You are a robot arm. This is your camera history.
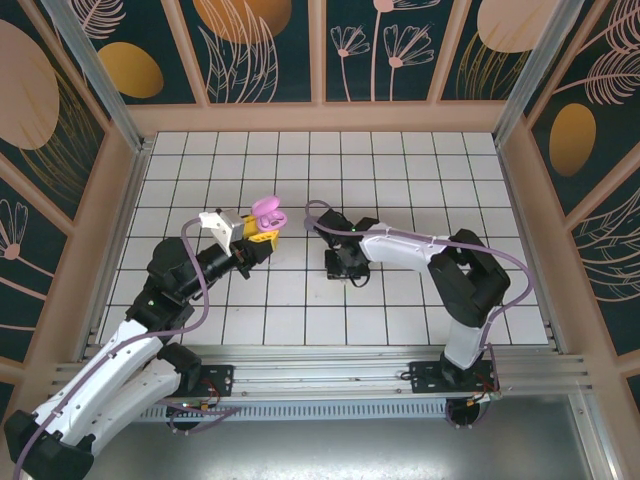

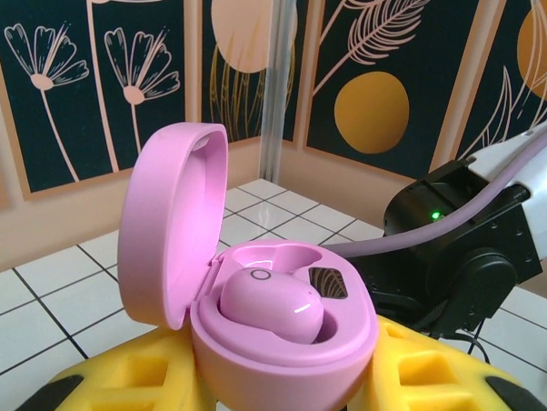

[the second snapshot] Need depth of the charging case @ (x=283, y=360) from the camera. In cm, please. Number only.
6.0
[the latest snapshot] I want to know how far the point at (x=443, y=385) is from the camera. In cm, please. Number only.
6.1
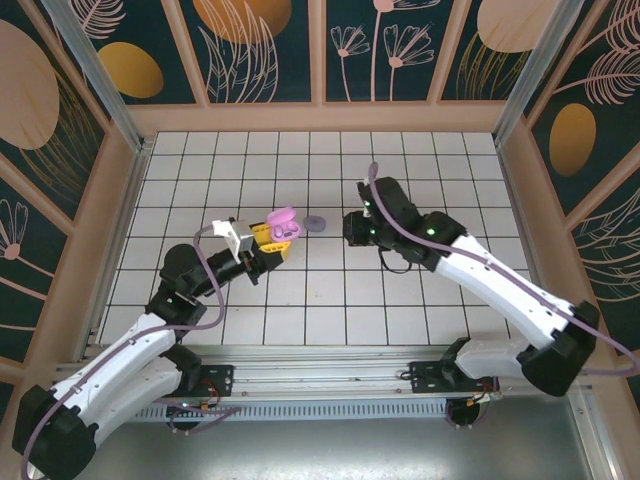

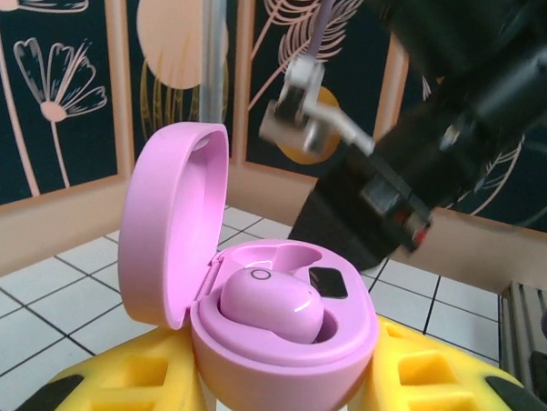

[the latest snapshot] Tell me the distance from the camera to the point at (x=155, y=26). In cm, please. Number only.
71.9
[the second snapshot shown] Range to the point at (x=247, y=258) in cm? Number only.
10.4
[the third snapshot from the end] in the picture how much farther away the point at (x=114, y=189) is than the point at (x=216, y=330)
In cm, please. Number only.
60.3
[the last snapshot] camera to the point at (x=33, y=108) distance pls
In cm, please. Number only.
55.6
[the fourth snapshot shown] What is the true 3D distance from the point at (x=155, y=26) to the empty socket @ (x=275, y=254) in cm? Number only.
75.6
